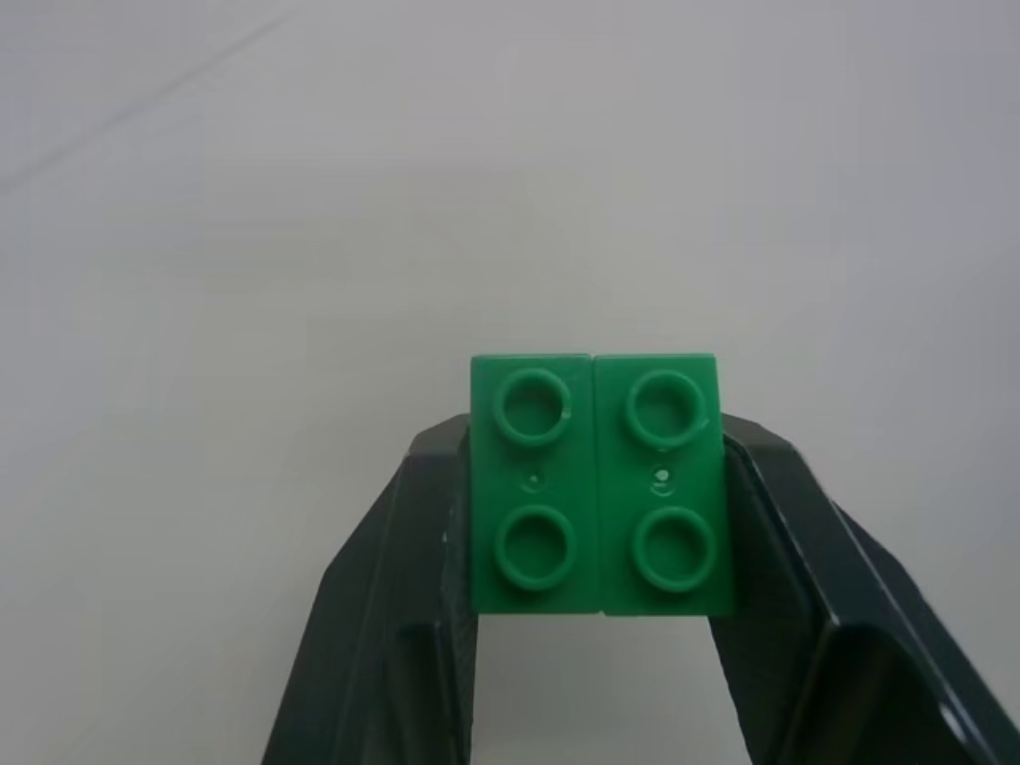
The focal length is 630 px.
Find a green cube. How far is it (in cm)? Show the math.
Pixel: (533, 423)
Edges: (533, 357), (536, 610)
Size in the image = sqrt((536 - 533)^2 + (610 - 357)^2) = 253 px
True size: about 3.2 cm
Distance = focal length * true size / size in the image = 630 * 3.2 / 253 = 8.0 cm
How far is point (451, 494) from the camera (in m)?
0.072
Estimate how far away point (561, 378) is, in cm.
8.2
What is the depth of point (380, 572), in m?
0.064
